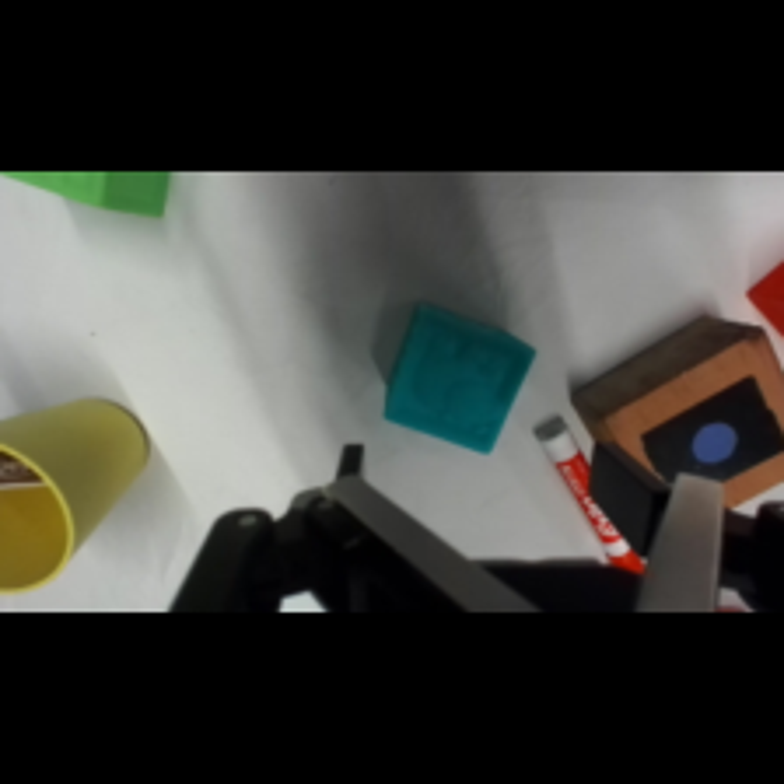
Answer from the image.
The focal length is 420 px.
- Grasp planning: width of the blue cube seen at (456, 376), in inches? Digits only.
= 2.4
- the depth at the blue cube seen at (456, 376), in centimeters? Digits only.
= 19.8
